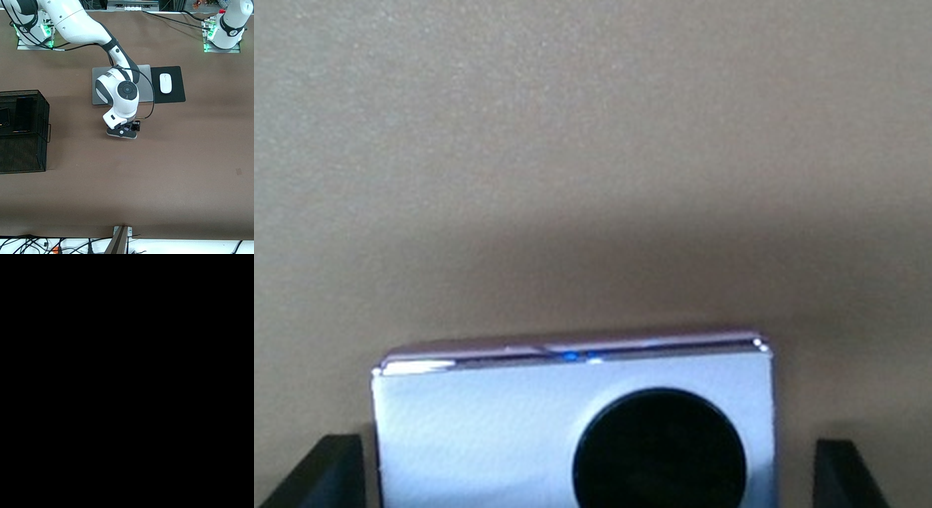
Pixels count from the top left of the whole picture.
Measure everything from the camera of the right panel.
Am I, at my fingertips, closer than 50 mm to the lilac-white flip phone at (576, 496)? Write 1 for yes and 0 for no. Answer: 1
